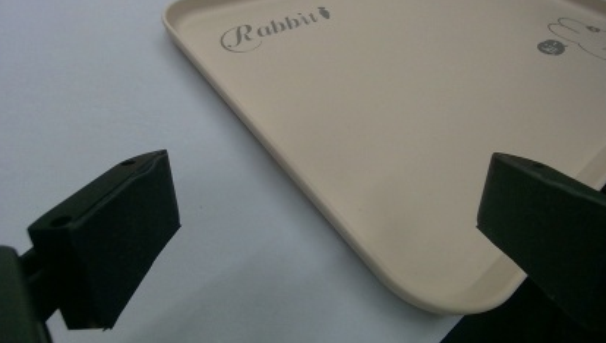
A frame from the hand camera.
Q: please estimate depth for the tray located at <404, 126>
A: 0.193 metres
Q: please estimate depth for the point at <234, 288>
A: 0.132 metres
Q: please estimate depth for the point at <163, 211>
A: 0.087 metres
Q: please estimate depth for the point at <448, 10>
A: 0.288 metres
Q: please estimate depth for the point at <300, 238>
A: 0.148 metres
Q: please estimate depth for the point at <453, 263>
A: 0.143 metres
